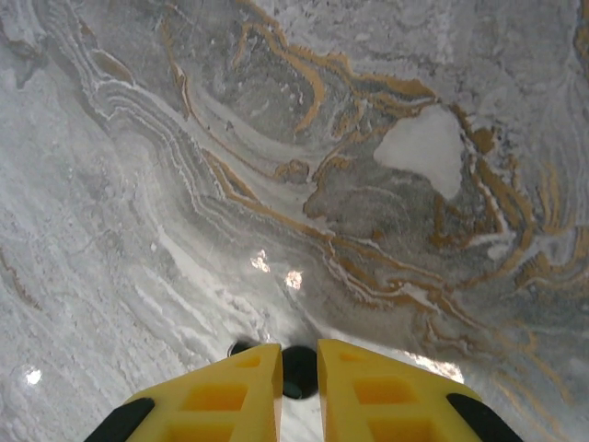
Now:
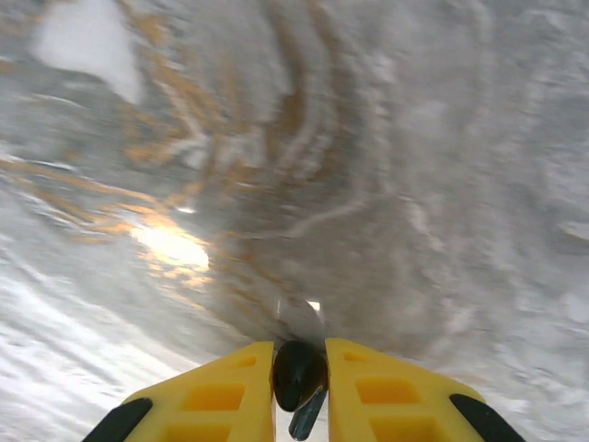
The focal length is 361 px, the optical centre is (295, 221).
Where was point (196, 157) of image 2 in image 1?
[496, 250]
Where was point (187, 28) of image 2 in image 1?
[517, 140]
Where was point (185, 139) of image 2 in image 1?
[490, 233]
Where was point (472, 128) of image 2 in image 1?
out of view
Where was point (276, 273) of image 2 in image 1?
[556, 369]
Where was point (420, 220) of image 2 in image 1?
out of view
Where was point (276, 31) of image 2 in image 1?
out of view
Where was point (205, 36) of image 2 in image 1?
[534, 148]
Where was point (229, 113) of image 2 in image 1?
[542, 215]
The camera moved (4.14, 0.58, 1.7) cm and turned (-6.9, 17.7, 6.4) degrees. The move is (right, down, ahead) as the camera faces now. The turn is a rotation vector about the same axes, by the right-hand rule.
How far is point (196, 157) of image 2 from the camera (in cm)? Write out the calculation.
Match in image 1: (496, 250)
Lens distortion: small
Corrected for the turn = (496, 250) rotated by (6.9, -17.7, -6.4) degrees = (367, 191)
Parallax in x = 367 − 196 = 171 px
Pixels from centre = 367 − 295 = 72 px
Depth = (focal length × move right − pixels from centre × move ahead) ÷ parallax = (361 × 4.14 − 72 × 1.7) ÷ 171 = (1494.54 − 122.4) ÷ 171 = 1372.14 ÷ 171 = 8.0 cm
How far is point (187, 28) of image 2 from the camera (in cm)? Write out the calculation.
Match in image 1: (517, 140)
Lens distortion: small
Corrected for the turn = (517, 140) rotated by (6.9, -17.7, -6.4) degrees = (378, 89)
Parallax in x = 378 − 187 = 191 px
Pixels from centre = 378 − 295 = 83 px
Depth = (focal length × move right − pixels from centre × move ahead) ÷ parallax = (361 × 4.14 − 83 × 1.7) ÷ 191 = (1494.54 − 141.1) ÷ 191 = 1353.44 ÷ 191 = 7.1 cm
